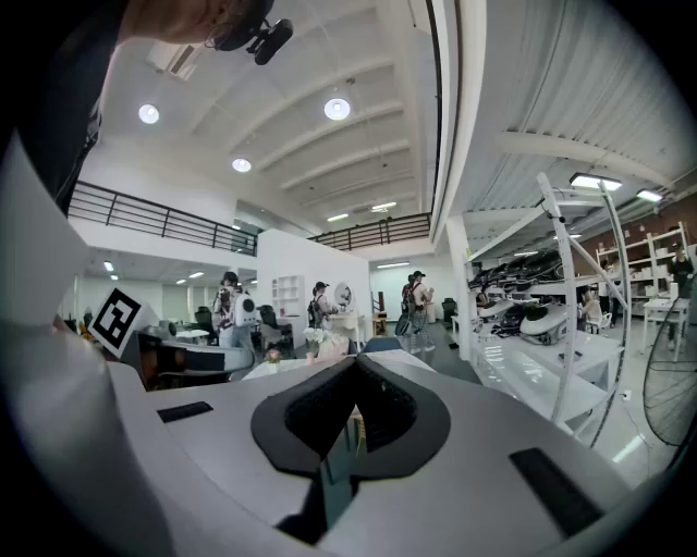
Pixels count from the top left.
Which is at less depth: the surface at column 361, row 312 or the surface at column 460, row 314?
Answer:
the surface at column 460, row 314
Looking at this photo, is the surface at column 488, row 213 or the surface at column 363, row 210 farther from where the picture was taken?
Answer:
the surface at column 363, row 210
How far off is the surface at column 362, row 282 from the surface at column 361, row 312?
Answer:
2.3 ft
